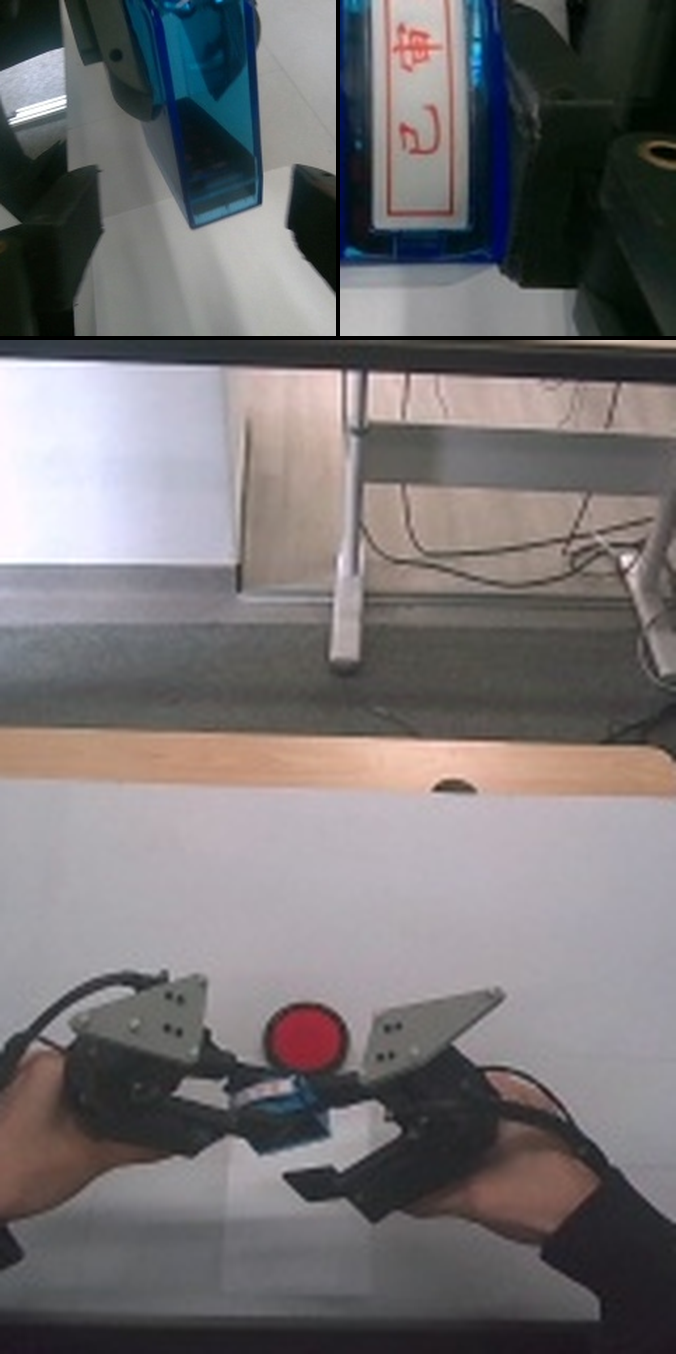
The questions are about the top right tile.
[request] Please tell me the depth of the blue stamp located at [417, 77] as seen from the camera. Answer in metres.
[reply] approximately 0.097 m
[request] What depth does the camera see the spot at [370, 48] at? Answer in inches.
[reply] approximately 3.8 in
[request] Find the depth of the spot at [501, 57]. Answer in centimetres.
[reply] approximately 10.1 cm
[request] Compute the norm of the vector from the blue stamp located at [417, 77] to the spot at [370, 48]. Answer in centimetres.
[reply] approximately 0.8 cm
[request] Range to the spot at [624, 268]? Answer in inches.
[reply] approximately 3.3 in
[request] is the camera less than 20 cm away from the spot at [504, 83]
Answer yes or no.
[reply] yes
